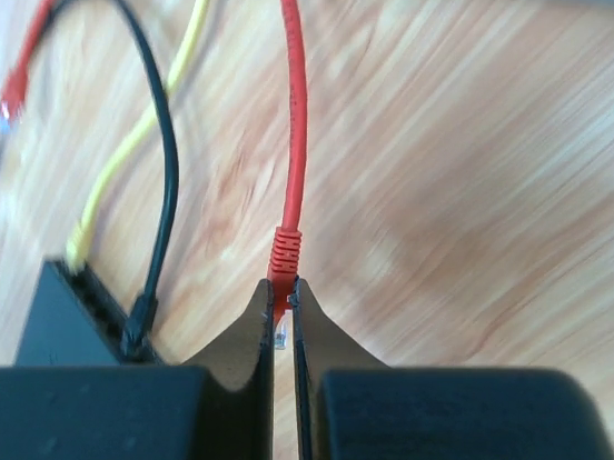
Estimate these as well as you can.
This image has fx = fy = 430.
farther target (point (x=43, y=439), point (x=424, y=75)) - Point (x=424, y=75)
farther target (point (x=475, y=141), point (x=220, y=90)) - Point (x=220, y=90)
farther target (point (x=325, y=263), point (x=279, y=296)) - Point (x=325, y=263)
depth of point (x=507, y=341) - 14 centimetres
